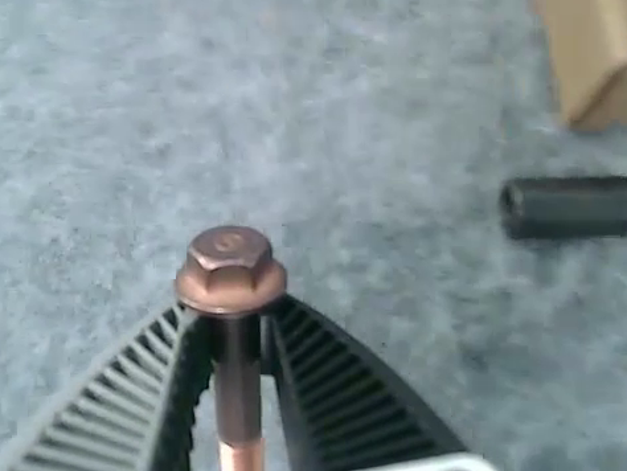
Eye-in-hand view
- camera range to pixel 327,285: 21.6 centimetres
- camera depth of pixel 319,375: 9.7 centimetres
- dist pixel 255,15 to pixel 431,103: 8.5 centimetres
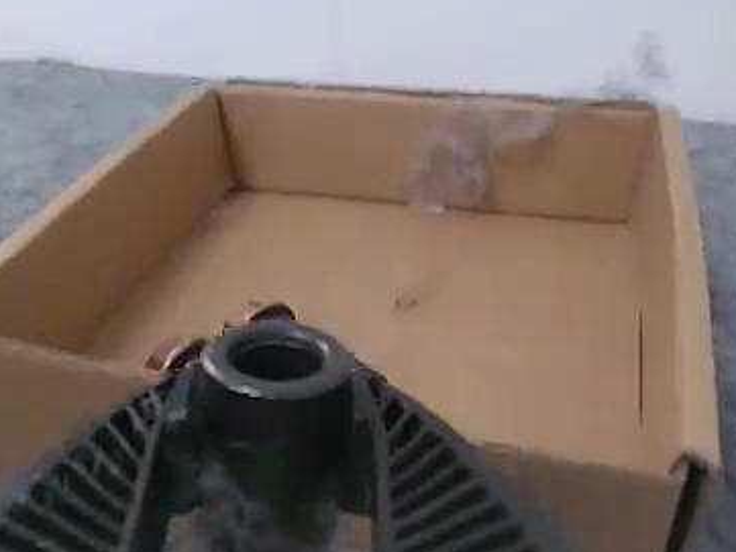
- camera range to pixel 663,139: 29.2 centimetres
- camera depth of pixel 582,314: 28.5 centimetres
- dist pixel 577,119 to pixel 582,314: 6.9 centimetres
